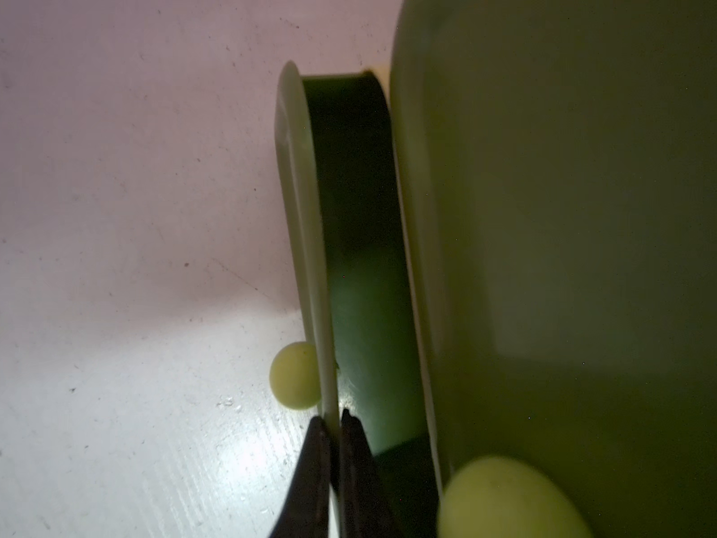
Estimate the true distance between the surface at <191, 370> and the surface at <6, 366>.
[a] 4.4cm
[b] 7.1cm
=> b
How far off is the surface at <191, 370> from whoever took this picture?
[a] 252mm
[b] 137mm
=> b
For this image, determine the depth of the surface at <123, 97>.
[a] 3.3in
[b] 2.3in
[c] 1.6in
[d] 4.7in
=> d
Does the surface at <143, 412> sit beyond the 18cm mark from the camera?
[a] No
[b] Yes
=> a
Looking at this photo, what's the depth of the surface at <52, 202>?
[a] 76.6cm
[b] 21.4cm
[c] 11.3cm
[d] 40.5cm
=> c
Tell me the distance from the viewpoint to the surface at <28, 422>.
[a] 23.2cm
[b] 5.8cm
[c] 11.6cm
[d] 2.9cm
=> c
